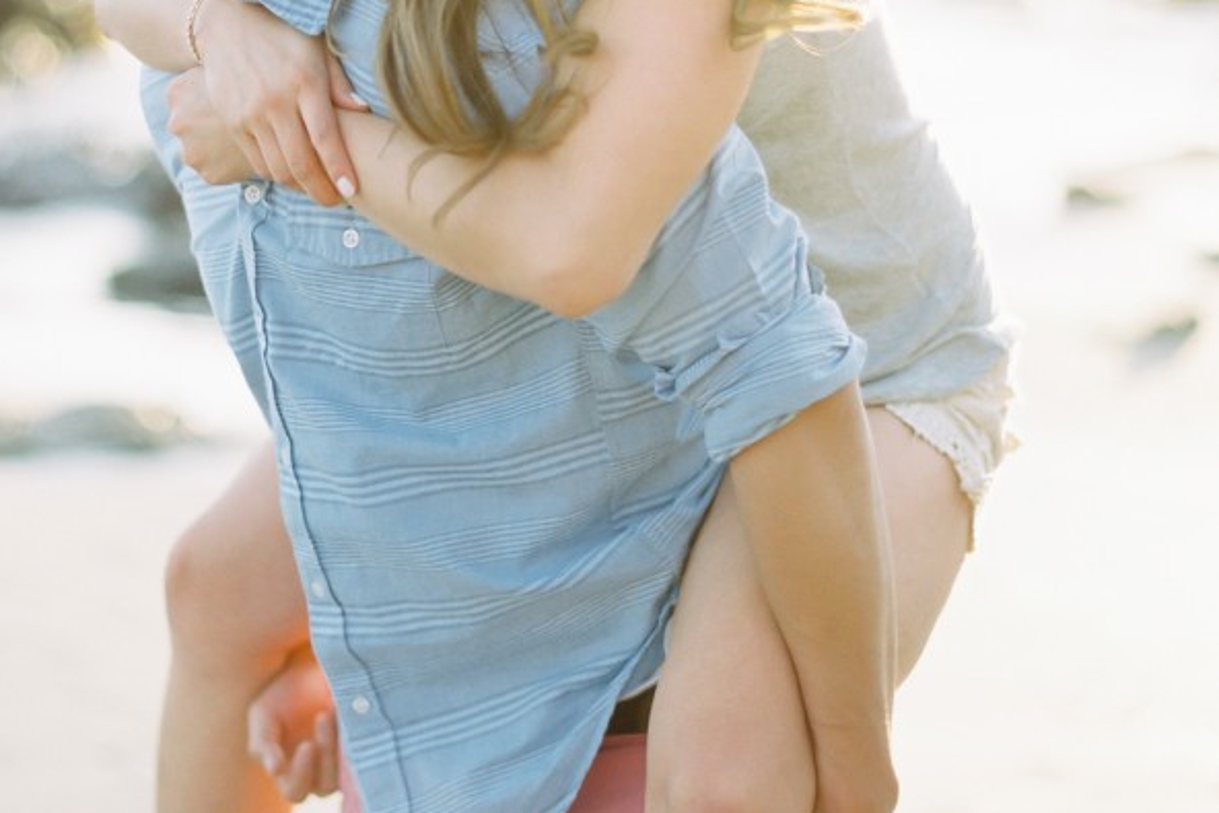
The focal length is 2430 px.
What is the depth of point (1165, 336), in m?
7.555
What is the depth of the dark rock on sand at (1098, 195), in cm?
968.8
